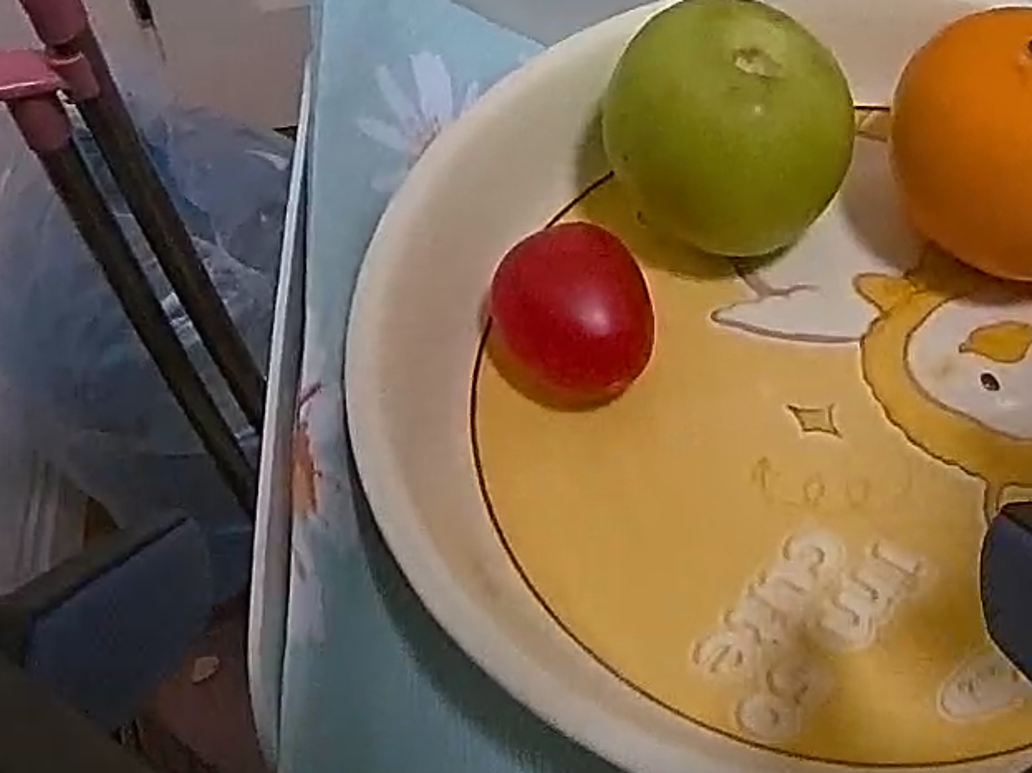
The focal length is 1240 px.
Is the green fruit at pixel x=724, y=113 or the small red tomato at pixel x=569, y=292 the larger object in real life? green fruit
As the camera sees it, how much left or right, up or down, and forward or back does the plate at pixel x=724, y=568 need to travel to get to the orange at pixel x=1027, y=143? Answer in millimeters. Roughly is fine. right: 61, then up: 79, then forward: 13
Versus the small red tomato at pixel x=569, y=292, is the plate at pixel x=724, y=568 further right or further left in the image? right
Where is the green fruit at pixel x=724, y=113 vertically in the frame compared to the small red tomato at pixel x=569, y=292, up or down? up
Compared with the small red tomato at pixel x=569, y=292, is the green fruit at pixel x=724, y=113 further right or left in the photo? right
